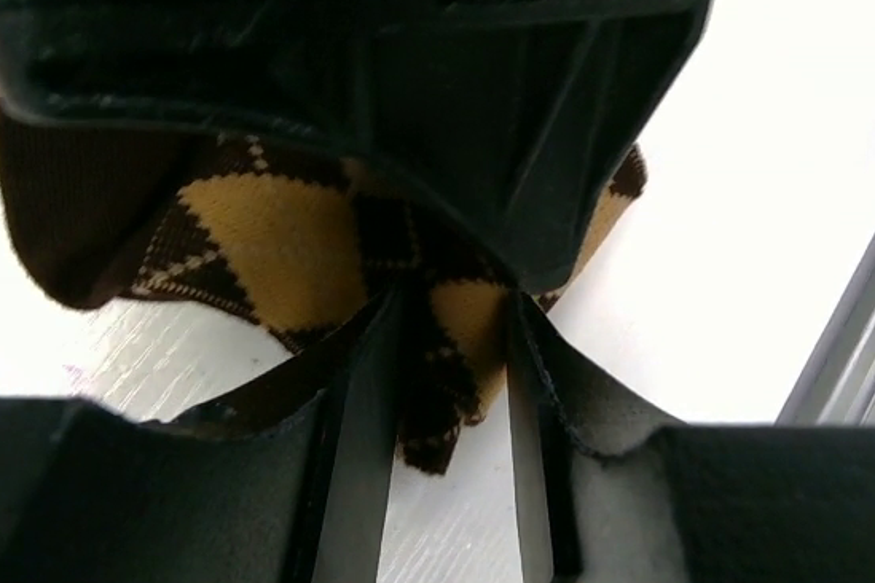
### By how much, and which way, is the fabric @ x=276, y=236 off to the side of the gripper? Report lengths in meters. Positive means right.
-0.040

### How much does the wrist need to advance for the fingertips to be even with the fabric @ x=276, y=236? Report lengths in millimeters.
5

